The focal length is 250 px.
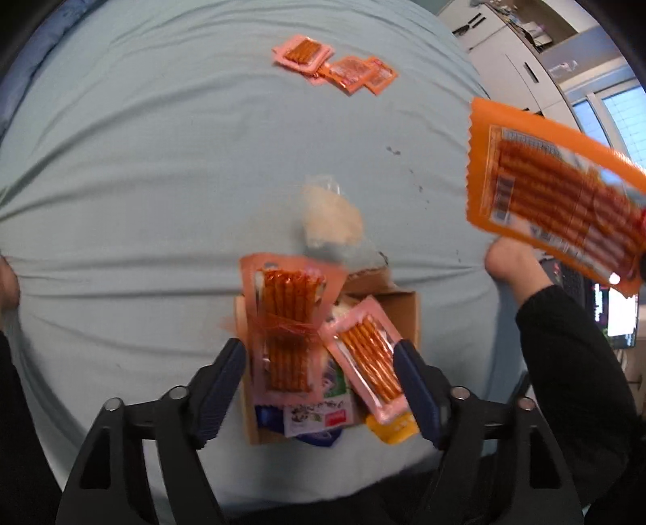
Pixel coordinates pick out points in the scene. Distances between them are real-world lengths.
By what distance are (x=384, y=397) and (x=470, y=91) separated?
680 mm

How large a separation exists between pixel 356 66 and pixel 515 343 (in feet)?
1.957

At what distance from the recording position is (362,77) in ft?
0.956

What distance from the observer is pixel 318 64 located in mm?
267

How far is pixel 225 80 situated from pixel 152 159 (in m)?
0.140

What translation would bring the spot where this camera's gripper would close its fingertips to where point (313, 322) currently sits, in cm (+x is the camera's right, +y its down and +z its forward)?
(-0.4, -0.1, 4.5)

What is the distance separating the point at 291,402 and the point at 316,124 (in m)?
0.296

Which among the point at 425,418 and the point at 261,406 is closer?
the point at 425,418

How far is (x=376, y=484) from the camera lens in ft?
0.840

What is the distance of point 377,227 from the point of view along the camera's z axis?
11.09 inches

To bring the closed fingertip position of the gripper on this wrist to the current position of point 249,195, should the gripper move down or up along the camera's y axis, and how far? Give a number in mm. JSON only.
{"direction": "up", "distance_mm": 113}

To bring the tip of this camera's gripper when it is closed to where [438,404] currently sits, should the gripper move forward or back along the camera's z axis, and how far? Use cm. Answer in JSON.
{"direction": "back", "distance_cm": 6.1}

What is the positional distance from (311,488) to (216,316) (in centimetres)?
24.4

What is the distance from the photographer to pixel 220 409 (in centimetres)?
8.1

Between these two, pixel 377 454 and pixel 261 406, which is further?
pixel 377 454

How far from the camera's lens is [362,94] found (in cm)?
29.4

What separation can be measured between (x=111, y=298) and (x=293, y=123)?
0.275 meters

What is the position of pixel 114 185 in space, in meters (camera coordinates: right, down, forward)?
(-0.216, -0.093, 0.182)

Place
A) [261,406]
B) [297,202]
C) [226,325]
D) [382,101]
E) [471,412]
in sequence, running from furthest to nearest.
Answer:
[382,101], [297,202], [226,325], [261,406], [471,412]

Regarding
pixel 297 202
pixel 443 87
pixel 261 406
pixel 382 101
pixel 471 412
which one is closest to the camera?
pixel 471 412

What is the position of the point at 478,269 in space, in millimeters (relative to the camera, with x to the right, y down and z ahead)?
(255, -7, 344)

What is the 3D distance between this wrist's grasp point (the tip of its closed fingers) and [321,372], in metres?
0.066

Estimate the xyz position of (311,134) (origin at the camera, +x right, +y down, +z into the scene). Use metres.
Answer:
(-0.010, -0.165, 0.262)

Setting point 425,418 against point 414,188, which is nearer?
point 425,418

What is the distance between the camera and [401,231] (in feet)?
0.963

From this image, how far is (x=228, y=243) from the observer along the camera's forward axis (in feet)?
0.736

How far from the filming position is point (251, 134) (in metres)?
0.238
